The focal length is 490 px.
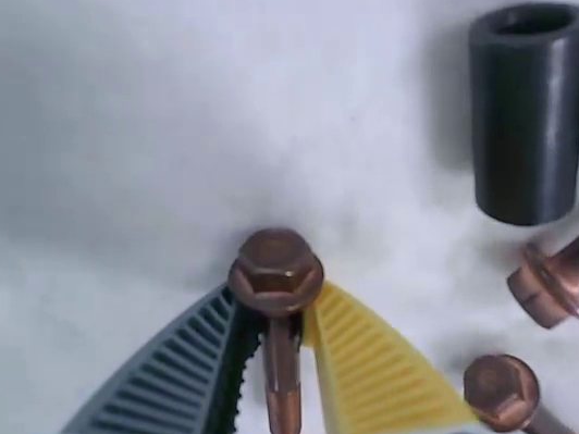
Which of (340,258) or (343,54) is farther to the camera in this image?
(340,258)

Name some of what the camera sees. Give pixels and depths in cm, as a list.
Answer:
- copper bolt [276,270]: 10.6 cm
- white table [121,109]: 9.6 cm

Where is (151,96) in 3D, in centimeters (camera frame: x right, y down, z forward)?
(-2.6, -2.3, 9.5)

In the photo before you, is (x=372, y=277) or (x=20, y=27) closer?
(x=20, y=27)

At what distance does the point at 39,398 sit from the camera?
0.499 ft

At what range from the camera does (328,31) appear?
87mm

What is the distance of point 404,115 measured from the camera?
0.096 m

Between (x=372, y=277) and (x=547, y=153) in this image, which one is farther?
(x=372, y=277)

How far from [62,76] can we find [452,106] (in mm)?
74

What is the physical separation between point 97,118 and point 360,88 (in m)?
0.052

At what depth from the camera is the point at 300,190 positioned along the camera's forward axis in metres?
0.109

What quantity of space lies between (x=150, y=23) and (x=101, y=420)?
0.225 ft

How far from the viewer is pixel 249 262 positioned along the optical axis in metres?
0.106

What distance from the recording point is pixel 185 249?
0.117m

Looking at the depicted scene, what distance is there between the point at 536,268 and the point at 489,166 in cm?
3.3

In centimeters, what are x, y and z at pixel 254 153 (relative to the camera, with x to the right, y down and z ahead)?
(-0.7, -1.3, 10.1)

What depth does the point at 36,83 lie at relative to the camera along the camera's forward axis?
0.308ft

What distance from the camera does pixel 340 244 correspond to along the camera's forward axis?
0.381ft
